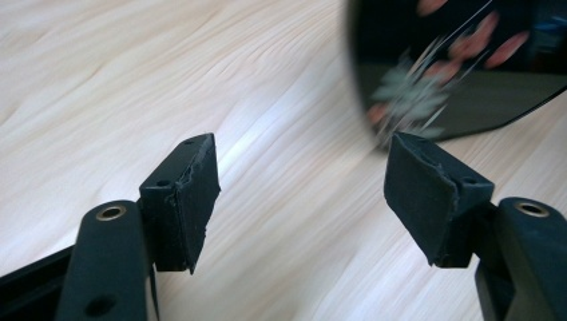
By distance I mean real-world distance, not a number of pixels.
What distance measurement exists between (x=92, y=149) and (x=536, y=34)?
0.275 meters

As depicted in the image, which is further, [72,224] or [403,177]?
[72,224]

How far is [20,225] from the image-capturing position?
0.167 metres

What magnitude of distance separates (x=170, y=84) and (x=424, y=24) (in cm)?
17.7

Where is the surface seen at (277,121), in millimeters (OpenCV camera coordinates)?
(-3, -29, 216)

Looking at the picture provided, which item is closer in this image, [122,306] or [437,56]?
[122,306]

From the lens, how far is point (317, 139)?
211 millimetres

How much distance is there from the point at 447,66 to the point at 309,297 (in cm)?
15.0

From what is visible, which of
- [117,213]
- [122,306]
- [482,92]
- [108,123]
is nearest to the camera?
[122,306]

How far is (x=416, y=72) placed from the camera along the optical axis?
0.159 metres

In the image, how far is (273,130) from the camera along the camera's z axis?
0.212 meters

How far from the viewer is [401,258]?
17.6 centimetres

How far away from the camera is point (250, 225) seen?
0.179 metres

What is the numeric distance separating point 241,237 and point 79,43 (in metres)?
0.210

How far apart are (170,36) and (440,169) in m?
0.244

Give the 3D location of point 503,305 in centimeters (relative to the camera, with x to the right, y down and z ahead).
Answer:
(4.7, 3.1, 6.0)

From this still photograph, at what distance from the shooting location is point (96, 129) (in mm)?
201

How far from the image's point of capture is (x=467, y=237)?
0.074m

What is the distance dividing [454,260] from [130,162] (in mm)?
188

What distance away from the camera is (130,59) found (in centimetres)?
23.2

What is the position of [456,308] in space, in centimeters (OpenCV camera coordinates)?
(10.1, 8.6, 16.6)

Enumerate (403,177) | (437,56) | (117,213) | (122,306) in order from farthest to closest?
(437,56)
(403,177)
(117,213)
(122,306)

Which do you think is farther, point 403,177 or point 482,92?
point 482,92
